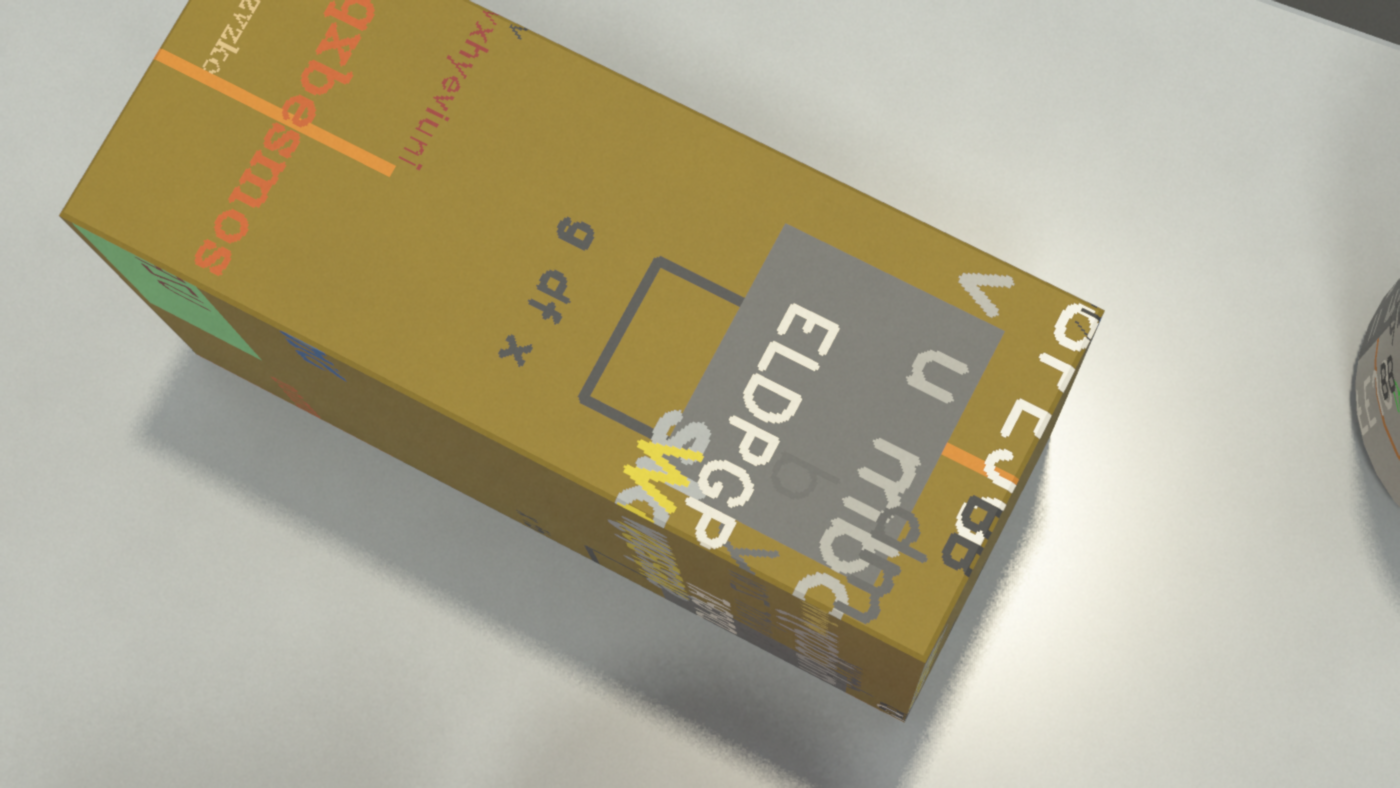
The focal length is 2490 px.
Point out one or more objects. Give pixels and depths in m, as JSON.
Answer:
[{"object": "box", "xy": [593, 315], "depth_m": 0.396}]

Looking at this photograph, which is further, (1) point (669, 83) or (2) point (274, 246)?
(1) point (669, 83)

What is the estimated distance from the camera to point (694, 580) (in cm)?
43.0

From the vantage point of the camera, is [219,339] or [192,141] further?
[219,339]

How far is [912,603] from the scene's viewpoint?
383 mm

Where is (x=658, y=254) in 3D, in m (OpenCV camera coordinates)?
(-0.007, -0.022, 0.398)

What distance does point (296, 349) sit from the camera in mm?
411

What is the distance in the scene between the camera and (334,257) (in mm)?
400

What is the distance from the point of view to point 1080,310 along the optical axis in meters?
0.393

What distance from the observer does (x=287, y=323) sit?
39.8cm

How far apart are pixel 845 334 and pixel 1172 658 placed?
0.120 metres

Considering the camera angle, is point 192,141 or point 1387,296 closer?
point 192,141

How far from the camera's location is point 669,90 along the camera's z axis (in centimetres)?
50.4

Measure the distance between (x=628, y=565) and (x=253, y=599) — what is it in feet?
0.256

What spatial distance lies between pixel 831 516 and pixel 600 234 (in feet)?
0.193

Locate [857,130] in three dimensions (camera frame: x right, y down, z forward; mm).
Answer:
(32, -53, 500)

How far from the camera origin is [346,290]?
39.9 cm

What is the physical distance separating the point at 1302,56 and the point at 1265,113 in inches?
0.56
